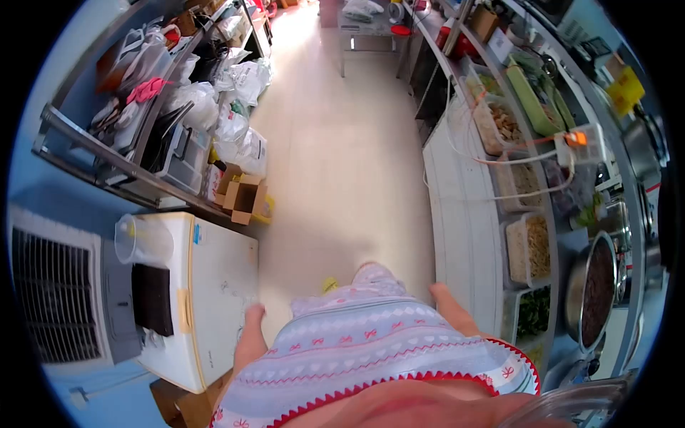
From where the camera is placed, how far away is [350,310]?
0.322 metres

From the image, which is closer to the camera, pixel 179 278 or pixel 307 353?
pixel 307 353

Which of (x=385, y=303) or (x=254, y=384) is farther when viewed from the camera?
(x=385, y=303)

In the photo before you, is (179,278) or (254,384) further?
(179,278)

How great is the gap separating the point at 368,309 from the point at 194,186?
0.991 metres

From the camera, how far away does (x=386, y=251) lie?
4.775ft

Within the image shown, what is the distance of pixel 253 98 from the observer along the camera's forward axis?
1.136 meters

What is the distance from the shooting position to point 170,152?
65.4 centimetres

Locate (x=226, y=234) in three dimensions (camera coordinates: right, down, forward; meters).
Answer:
(-0.585, 0.094, 1.018)

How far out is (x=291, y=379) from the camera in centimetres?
20.5

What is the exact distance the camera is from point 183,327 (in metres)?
0.593

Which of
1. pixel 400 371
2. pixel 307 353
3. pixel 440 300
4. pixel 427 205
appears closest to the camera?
pixel 400 371

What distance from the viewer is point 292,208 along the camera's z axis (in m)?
1.670

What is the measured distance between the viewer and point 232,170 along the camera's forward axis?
48.85 inches

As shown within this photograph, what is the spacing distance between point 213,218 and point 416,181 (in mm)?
1405

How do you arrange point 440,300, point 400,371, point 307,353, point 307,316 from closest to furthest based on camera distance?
point 400,371, point 307,353, point 307,316, point 440,300

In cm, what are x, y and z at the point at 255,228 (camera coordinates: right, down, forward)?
(-61.5, 9.1, 149.0)

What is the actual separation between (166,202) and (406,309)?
4.011 feet

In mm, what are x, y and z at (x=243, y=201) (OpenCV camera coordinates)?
(-565, -88, 1191)

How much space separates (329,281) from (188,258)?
2.890 ft

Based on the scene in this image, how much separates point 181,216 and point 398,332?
0.846 metres

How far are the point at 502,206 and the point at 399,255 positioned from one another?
2.746 ft

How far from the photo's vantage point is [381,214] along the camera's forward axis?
1.554 metres
